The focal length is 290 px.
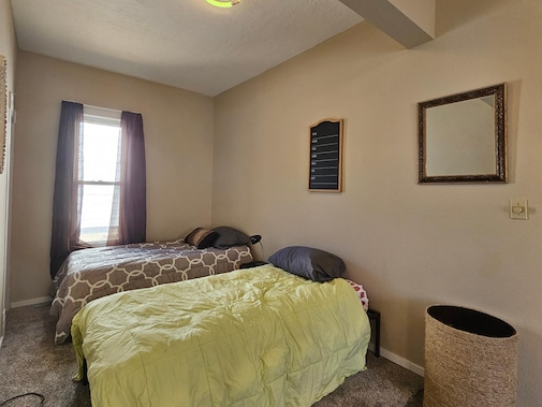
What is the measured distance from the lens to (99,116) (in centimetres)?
346

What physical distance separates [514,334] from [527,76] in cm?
142

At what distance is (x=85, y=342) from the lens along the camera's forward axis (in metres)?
1.55

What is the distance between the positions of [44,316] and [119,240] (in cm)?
104

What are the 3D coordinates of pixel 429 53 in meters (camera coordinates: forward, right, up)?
(2.03, 1.12, 1.07)

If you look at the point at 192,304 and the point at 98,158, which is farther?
the point at 98,158

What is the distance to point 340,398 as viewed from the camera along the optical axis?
1906 millimetres

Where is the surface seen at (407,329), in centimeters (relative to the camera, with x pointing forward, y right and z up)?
(225, 99, -91)

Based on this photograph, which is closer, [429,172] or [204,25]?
[429,172]

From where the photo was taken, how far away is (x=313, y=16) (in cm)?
234

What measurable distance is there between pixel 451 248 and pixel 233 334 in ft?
4.94

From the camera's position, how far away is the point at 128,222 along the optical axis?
367 centimetres

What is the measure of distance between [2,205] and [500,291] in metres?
3.51

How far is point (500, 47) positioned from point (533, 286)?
4.58 ft

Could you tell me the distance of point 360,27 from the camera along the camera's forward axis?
244 cm

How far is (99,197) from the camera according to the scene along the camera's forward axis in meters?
3.54

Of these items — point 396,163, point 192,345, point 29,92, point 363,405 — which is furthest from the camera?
point 29,92

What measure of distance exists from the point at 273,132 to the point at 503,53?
211cm

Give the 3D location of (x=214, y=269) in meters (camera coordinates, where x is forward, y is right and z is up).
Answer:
(3.20, -0.63, -0.69)

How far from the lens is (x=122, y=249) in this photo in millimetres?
3340

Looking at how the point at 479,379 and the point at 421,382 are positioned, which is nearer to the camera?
the point at 479,379

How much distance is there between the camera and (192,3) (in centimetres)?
214

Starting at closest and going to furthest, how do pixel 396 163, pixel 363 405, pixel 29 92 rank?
pixel 363 405
pixel 396 163
pixel 29 92
